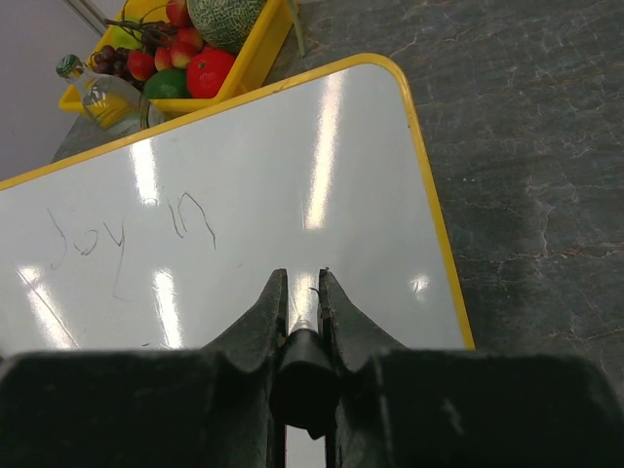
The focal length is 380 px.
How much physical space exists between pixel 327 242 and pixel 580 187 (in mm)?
220

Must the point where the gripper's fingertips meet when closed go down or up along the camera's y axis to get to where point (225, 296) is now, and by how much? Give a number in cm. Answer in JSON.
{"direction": "down", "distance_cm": 2.3}

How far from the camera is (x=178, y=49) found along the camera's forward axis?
0.525m

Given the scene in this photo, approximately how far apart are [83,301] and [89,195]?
0.078 metres

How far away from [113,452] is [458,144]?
38.2 centimetres

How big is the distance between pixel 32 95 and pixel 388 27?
65.7cm

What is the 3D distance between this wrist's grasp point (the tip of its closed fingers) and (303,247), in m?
0.091

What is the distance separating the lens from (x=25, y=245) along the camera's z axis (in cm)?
28.2

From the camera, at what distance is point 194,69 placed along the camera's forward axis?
476 millimetres

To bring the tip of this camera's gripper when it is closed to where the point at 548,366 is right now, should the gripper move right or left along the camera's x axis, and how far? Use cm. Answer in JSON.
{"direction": "right", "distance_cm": 2.4}

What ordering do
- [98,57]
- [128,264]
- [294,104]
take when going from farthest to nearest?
1. [98,57]
2. [128,264]
3. [294,104]

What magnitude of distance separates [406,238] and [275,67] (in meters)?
0.396

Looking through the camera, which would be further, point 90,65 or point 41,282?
point 90,65

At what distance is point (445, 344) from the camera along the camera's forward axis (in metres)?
0.229

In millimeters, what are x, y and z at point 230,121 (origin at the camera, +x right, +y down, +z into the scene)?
(-51, -72, 242)

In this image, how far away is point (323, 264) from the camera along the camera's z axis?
23.8cm

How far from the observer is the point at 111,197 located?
0.867ft

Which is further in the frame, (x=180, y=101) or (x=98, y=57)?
(x=98, y=57)

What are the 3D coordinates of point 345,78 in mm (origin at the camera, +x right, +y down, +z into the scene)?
(21, -92, 225)

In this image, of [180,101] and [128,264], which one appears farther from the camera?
[180,101]

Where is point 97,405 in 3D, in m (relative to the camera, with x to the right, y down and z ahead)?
(-0.018, 0.015, 0.032)

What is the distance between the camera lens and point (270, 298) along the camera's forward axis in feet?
0.376

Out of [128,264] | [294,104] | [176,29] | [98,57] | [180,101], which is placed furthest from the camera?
[98,57]

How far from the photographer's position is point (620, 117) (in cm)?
31.4

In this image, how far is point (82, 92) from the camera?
428mm

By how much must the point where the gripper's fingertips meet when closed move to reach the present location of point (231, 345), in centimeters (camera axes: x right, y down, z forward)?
(-1.5, 0.5, -6.8)

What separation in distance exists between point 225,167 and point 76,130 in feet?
1.985
